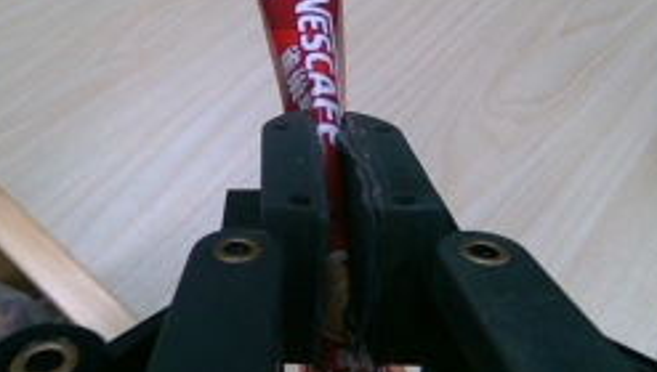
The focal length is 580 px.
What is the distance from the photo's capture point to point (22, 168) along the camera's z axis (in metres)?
0.27

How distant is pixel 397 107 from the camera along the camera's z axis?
30.8cm

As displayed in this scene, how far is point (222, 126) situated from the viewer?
291 mm

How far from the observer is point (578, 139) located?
1.015 ft

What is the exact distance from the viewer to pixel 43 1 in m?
0.33

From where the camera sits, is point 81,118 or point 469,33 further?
point 469,33

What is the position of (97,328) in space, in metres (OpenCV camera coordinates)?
(-0.064, 0.039, 0.158)

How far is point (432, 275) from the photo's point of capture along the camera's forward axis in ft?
0.26

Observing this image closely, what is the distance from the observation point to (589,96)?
32.6cm

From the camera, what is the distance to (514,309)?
0.07 m

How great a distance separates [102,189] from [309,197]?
0.696 feet

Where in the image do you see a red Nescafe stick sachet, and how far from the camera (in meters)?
(307,25), 0.119 meters

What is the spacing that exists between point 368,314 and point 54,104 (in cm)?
25.9

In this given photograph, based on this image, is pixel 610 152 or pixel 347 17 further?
pixel 347 17

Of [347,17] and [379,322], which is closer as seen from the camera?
[379,322]

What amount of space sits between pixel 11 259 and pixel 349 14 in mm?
241

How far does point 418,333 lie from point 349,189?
24 mm

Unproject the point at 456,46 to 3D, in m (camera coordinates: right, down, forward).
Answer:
(0.073, -0.081, 0.337)
